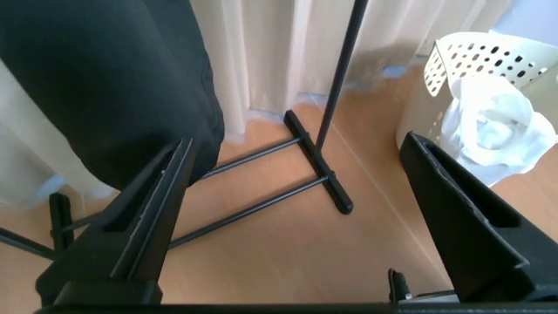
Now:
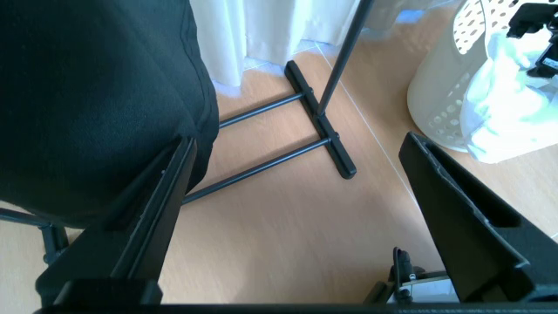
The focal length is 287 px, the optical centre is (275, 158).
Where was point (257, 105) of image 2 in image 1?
[260, 150]
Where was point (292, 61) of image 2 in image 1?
[290, 110]
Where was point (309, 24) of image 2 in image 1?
[304, 80]
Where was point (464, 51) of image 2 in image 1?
[435, 93]
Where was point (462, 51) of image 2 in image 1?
[433, 94]
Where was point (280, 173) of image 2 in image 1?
[281, 209]
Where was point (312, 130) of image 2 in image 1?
[310, 170]
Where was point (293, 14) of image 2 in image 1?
[289, 71]
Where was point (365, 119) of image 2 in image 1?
[359, 159]
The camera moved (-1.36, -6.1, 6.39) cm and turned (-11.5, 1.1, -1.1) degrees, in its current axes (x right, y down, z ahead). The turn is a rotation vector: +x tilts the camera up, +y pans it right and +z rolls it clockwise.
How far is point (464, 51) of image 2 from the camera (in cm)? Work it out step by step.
Same point in image 1: (435, 93)
Lens distortion: small
With the camera's turn undone = (435, 93) rotated by (11.5, -1.1, 1.1) degrees = (440, 33)
Disparity in x = 440 − 464 = -24 px
Pixels from centre = 440 − 275 = 165 px
Depth = (focal length × move right − pixels from centre × move ahead) / disparity = (287 × (-1.36) − 165 × 6.39) / (-24) = (-390.32 − 1054.35) / (-24) = -1444.67 / (-24) = 60.2 cm
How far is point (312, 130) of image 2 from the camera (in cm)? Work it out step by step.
Same point in image 1: (310, 170)
Lens distortion: small
With the camera's turn undone = (310, 170) rotated by (11.5, -1.1, 1.1) degrees = (305, 113)
Disparity in y = 113 − 130 = -17 px
Pixels from centre = 113 − 158 = -45 px
Depth = (focal length × move down − pixels from centre × move ahead) / disparity = (287 × (-6.1) − (-45) × 6.39) / (-17) = (-1750.7 − (-287.55)) / (-17) = -1463.15 / (-17) = 86.1 cm
